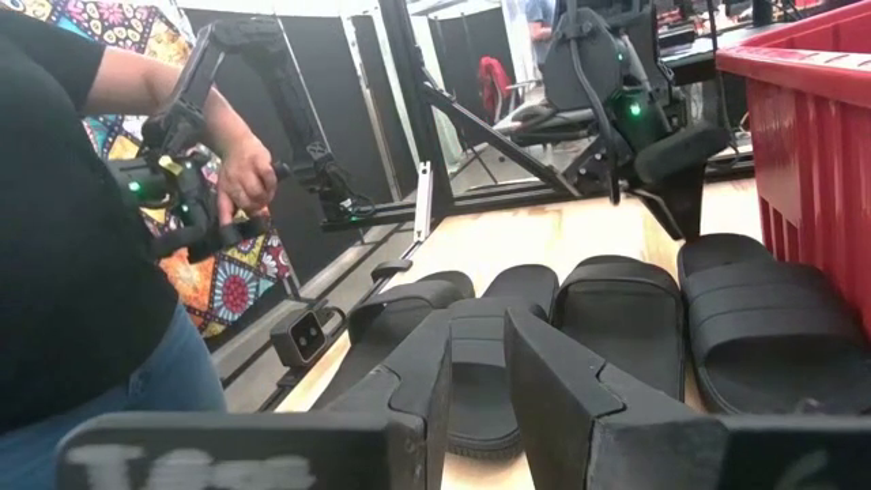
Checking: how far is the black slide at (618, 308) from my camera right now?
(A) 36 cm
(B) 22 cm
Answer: (A) 36 cm
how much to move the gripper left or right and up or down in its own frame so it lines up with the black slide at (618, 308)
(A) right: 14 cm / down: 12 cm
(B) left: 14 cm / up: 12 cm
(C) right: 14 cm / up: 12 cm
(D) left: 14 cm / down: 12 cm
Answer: (A) right: 14 cm / down: 12 cm
